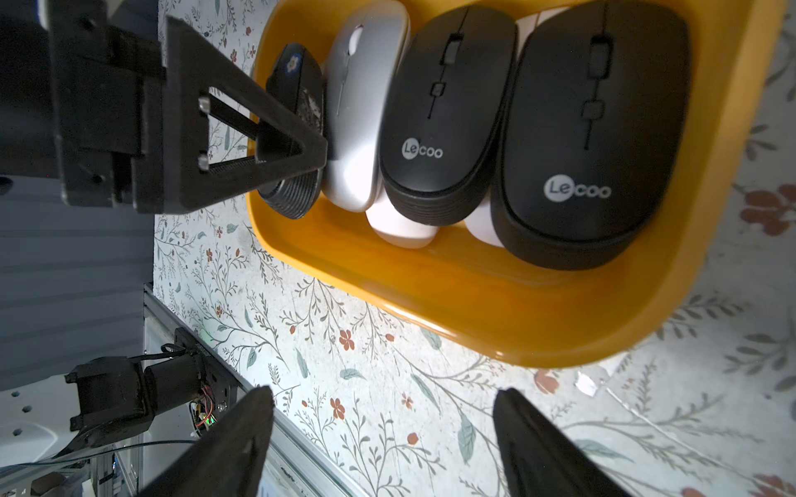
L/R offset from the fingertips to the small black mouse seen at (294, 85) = 5.2 cm left
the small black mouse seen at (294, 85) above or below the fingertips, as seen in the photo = Above
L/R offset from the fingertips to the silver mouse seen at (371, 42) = 0.9 cm left
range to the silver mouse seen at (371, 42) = 14.9 cm
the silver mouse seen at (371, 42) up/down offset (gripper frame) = 11.1 cm up
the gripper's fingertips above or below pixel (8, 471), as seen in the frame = Above
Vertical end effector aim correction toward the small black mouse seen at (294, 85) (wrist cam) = Up
